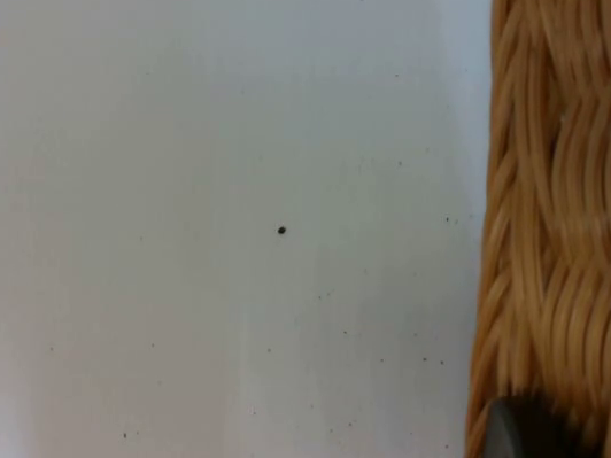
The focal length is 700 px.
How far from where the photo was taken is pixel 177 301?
0.648 ft

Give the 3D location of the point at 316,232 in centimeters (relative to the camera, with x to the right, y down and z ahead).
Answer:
(0.3, 0.1, 21.9)

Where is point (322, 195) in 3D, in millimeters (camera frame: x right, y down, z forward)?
(5, -11, 222)

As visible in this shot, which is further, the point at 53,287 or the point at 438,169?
the point at 438,169

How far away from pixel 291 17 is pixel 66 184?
0.089 m

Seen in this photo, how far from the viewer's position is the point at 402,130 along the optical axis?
9.34 inches

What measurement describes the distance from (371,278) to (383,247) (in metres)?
0.011

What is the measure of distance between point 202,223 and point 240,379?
0.046 metres

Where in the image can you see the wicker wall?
[566,185]

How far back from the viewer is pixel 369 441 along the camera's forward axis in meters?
0.220

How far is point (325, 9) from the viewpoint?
0.231 meters

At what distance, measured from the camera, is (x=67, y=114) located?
0.191m

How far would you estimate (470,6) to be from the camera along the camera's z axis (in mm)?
257

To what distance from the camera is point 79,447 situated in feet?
0.597

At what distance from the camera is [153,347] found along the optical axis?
0.193m
